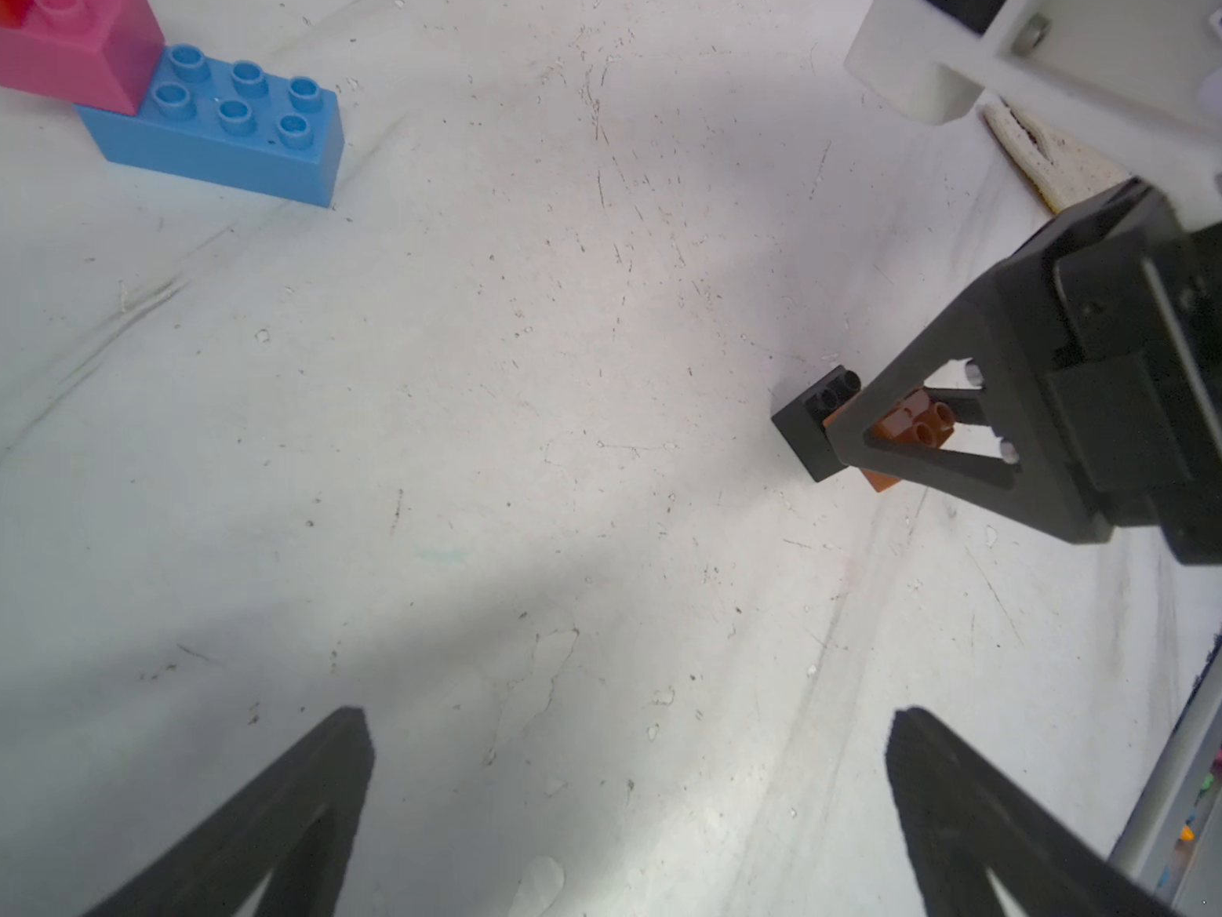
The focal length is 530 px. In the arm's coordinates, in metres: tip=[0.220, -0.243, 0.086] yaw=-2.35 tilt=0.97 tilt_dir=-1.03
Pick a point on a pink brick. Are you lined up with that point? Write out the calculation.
Pink brick: pixel (81, 56)
Where the gripper would land if lowered straight down: (559, 731)
Offset right in the picture ≈ -0.145 m
Offset up in the picture ≈ 0.150 m
Picture right, in the arm's axes = (cos(yaw), sin(yaw)) = (cos(-2.35), sin(-2.35)) = (-0.703, -0.711)
Picture up, in the arm's axes = (-sin(yaw), cos(yaw)) = (0.711, -0.703)
Move = offset right * picture right + offset up * picture up = -0.145 * (-0.703, -0.711) + 0.150 * (0.711, -0.703) = (0.209, -0.002) m
Goal = tip + move = (0.220, -0.243) + (0.209, -0.002) = (0.429, -0.245) m
Distance to move = sqrt(0.209^2 + (-0.002)^2) = 0.209 m
Lined up (within 0.02 m)? 0.209 >= 0.02, so no
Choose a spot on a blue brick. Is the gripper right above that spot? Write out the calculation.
Blue brick: pixel (238, 127)
Where the gripper would land if lowered straight down: (559, 731)
Offset right in the picture ≈ -0.116 m
Offset up in the picture ≈ 0.156 m
Picture right, in the arm's axes = (cos(yaw), sin(yaw)) = (cos(-2.35), sin(-2.35)) = (-0.703, -0.711)
Picture up, in the arm's axes = (-sin(yaw), cos(yaw)) = (0.711, -0.703)
Move = offset right * picture right + offset up * picture up = -0.116 * (-0.703, -0.711) + 0.156 * (0.711, -0.703) = (0.192, -0.027) m
Goal = tip + move = (0.220, -0.243) + (0.192, -0.027) = (0.412, -0.270) m
Distance to move = sqrt(0.192^2 + (-0.027)^2) = 0.194 m
Lined up (within 0.02 m)? 0.194 >= 0.02, so no
